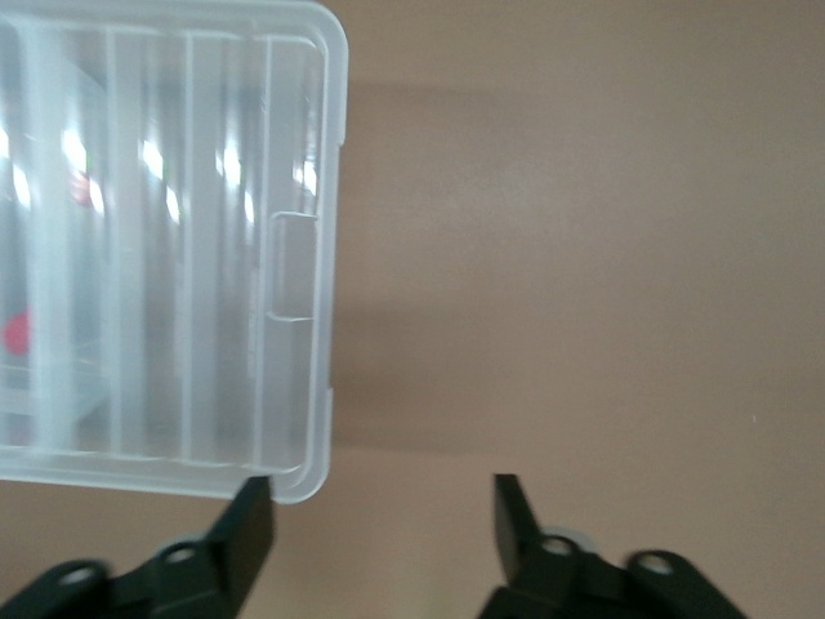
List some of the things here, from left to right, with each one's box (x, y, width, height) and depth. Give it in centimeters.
1. clear plastic storage box: [0, 0, 348, 502], 43.0 cm
2. red round object: [4, 311, 26, 45], 46.1 cm

